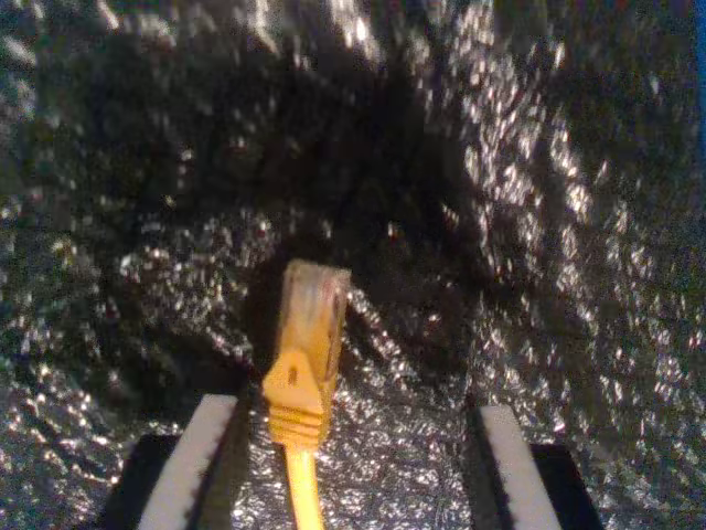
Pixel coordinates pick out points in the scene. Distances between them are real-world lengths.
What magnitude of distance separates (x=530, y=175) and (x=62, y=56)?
88mm

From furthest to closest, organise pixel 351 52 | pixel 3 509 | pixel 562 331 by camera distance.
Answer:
pixel 562 331 > pixel 3 509 > pixel 351 52

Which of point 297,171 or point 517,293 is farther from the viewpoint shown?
point 517,293

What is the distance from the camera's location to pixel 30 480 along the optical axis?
136mm

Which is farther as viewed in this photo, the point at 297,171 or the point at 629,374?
the point at 629,374

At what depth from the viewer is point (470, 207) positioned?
136 mm

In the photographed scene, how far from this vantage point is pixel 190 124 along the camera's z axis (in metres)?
0.11

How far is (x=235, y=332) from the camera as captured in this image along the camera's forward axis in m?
0.13

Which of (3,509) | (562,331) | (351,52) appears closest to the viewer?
(351,52)

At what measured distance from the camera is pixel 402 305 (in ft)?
0.47

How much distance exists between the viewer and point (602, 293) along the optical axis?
0.524 feet

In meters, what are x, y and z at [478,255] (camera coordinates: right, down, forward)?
(0.025, -0.001, 0.142)

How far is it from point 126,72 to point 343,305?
0.189 feet

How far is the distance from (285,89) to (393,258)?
1.61 inches

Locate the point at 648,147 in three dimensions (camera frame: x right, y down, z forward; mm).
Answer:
(61, -25, 145)

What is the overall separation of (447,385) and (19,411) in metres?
0.09

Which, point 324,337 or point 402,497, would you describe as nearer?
point 324,337

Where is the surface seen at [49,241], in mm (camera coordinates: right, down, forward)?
(-53, -4, 115)

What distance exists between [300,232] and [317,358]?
0.079ft

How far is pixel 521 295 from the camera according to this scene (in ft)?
0.50

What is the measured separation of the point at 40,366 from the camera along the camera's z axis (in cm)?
12.5

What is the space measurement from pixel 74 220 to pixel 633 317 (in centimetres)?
12.9

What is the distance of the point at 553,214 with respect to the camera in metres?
0.14
